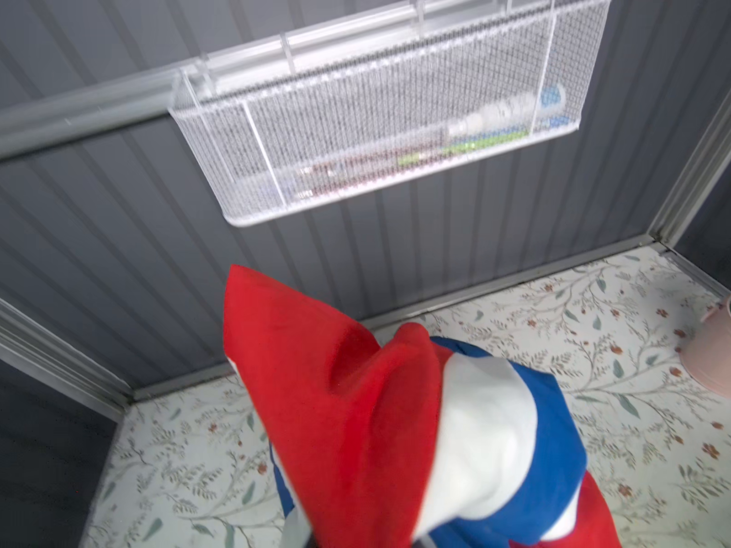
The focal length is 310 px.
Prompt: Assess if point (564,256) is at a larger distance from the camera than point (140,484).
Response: yep

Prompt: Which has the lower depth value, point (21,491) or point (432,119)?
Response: Point (21,491) and point (432,119) differ in depth, and the closer of them is point (432,119).

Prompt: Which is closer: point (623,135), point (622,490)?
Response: Of point (623,135) and point (622,490), the shallower in depth is point (622,490).

